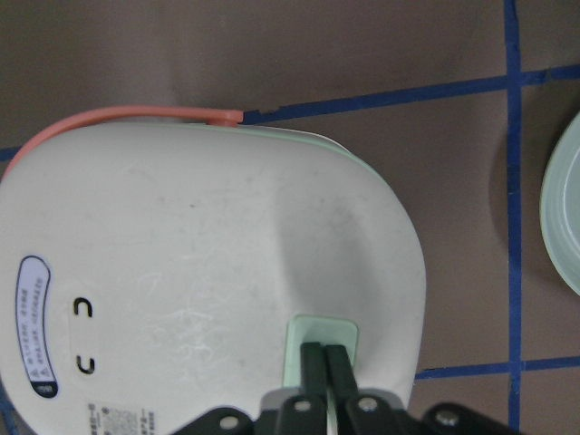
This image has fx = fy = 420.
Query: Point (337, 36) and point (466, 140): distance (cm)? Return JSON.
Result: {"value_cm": 12.5}
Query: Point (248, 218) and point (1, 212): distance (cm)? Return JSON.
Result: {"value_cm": 10.0}
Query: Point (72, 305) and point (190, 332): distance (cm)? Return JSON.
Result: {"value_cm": 4.9}
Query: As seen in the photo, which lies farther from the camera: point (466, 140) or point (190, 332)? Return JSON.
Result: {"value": "point (466, 140)"}
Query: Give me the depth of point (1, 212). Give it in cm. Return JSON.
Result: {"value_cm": 16.5}
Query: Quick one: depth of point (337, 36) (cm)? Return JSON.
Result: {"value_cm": 30.9}
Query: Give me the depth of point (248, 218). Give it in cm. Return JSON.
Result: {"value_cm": 15.6}
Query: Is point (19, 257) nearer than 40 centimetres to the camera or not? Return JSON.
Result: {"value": true}
